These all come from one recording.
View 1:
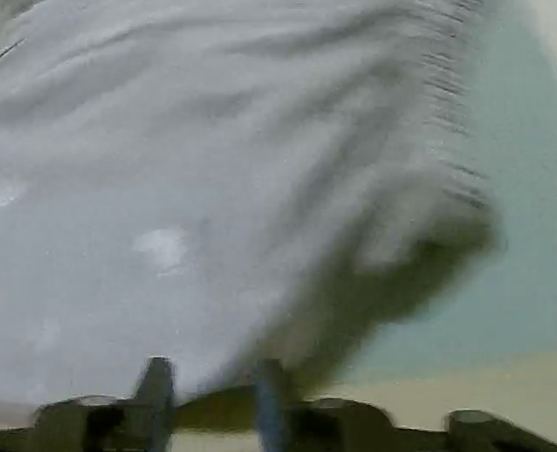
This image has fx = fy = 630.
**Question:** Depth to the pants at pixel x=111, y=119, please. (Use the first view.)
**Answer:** 29.6 cm

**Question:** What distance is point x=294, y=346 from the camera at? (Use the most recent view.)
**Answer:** 20.4 cm

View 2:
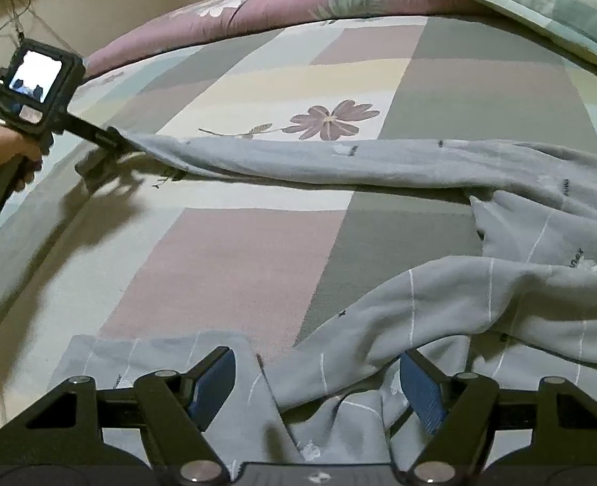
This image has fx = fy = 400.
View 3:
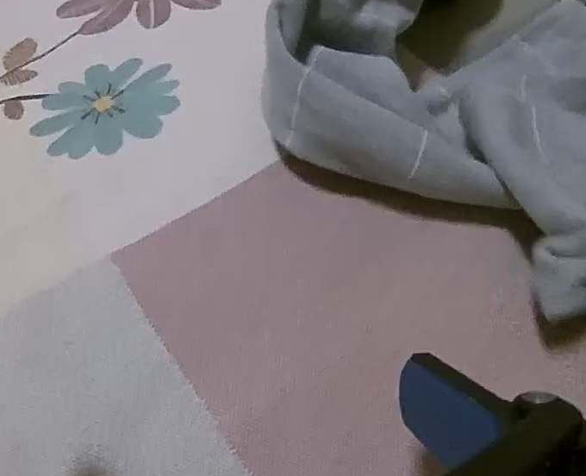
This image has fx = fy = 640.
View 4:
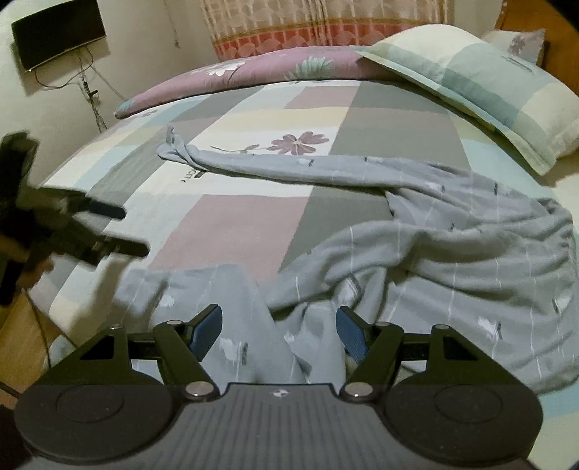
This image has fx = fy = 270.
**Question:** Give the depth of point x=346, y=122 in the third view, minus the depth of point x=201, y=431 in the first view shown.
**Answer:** 3.5 cm

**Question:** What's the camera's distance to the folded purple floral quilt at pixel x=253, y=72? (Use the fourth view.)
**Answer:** 85.9 cm

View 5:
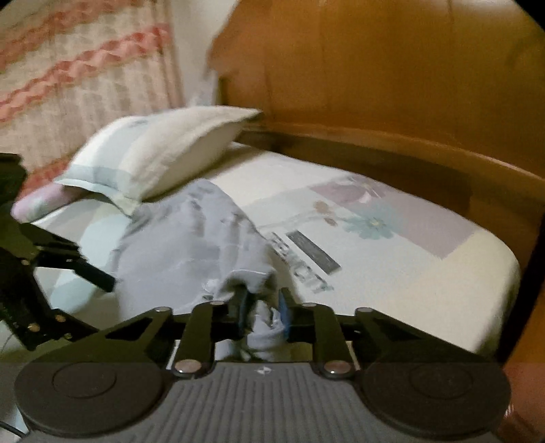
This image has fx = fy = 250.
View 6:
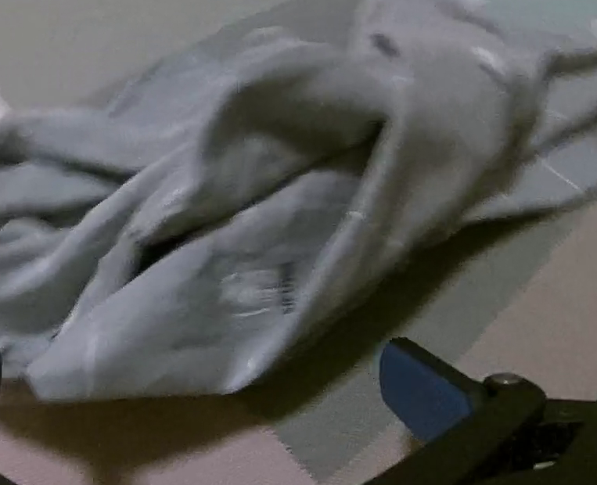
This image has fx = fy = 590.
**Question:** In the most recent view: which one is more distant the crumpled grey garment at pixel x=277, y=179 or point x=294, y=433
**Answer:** Point x=294, y=433

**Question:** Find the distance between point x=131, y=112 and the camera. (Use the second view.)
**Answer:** 69.5 cm

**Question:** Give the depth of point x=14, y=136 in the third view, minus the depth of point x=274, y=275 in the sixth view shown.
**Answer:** 11.3 cm

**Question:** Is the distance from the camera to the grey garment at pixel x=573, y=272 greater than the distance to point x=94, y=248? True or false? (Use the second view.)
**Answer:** False

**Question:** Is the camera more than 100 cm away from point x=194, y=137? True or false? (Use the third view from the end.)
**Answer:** False

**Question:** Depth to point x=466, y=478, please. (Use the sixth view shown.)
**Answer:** 7.4 cm

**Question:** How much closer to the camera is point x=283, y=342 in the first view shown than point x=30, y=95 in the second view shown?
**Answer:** 9.7 cm

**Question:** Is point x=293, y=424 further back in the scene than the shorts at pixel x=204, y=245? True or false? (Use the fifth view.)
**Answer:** False

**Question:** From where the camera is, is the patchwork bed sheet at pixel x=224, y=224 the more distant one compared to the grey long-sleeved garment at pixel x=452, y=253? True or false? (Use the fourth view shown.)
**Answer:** True

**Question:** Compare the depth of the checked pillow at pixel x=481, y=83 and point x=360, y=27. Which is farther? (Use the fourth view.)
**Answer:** Point x=360, y=27

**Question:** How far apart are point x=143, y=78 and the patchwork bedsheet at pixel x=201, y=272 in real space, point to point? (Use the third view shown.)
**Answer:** 11.9 cm

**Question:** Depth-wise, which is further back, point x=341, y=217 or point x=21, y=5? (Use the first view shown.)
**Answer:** Point x=21, y=5

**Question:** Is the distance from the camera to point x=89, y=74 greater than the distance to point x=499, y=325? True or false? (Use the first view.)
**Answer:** True

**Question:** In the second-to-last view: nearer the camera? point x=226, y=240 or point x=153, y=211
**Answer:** Point x=226, y=240

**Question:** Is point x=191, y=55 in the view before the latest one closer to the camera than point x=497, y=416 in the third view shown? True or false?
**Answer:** False

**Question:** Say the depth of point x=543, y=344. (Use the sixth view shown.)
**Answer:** 21.6 cm

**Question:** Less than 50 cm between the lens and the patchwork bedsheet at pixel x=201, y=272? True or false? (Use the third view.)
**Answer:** True

